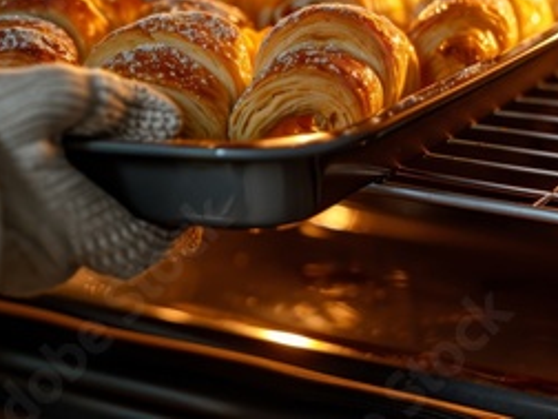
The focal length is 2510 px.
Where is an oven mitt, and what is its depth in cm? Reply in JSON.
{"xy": [47, 176], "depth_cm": 128.4}
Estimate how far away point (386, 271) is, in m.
1.761
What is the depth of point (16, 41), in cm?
155.8
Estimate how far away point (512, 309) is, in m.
1.694
